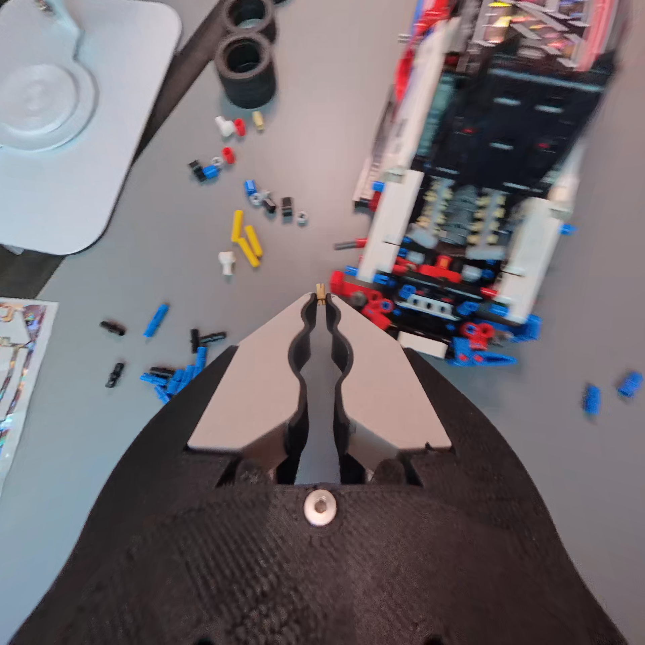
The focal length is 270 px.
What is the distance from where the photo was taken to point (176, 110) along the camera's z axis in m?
0.212

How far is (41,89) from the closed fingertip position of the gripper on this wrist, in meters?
0.277

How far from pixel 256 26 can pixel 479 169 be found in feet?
0.683

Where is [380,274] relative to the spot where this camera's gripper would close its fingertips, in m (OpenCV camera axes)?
(0.033, -0.012, 0.000)

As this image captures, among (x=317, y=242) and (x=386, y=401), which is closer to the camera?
(x=386, y=401)

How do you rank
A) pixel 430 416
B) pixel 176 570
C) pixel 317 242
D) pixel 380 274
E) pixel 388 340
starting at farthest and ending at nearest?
1. pixel 317 242
2. pixel 380 274
3. pixel 388 340
4. pixel 430 416
5. pixel 176 570

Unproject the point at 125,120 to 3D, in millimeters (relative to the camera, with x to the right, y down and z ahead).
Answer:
(-152, -156, 209)

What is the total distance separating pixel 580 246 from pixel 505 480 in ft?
0.635

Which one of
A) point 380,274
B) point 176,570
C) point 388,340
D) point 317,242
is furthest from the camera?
point 317,242

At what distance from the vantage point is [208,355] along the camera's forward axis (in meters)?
0.179

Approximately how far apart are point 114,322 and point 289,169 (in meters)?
0.164

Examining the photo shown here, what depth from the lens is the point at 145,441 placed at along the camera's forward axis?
0.213ft

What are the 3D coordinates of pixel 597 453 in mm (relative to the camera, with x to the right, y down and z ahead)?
(159, 76, 156)

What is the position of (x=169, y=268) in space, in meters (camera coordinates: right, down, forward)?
(-0.108, -0.038, 0.191)

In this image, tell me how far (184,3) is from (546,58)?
28.8 centimetres

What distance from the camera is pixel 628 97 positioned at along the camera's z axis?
191mm

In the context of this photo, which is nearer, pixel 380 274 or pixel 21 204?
pixel 380 274

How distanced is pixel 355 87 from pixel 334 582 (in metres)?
0.275

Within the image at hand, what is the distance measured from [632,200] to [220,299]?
0.927 ft

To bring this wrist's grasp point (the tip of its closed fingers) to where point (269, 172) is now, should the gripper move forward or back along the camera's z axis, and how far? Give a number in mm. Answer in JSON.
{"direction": "forward", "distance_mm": 47}

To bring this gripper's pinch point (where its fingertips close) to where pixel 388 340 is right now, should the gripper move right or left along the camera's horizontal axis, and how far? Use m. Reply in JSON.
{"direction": "right", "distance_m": 0.024}

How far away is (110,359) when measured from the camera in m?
0.182

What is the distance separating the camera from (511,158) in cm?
12.3

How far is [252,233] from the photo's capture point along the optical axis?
0.188 metres

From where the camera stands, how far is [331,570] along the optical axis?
43 mm

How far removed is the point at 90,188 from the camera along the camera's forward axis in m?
0.201

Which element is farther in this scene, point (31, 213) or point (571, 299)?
point (31, 213)
